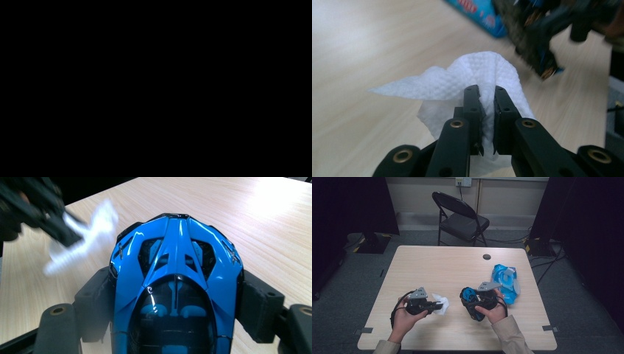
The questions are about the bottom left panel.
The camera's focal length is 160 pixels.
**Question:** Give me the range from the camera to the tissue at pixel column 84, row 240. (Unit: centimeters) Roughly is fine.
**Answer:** The depth is 15 centimeters.

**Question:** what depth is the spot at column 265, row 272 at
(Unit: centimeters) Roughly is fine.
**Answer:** Somewhere near 21 centimeters.

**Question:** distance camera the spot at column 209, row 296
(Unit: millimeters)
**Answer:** 70 millimeters.

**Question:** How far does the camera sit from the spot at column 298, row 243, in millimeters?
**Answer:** Roughly 231 millimeters.

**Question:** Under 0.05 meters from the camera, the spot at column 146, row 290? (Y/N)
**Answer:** N

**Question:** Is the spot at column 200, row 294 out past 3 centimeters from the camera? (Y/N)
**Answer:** Y

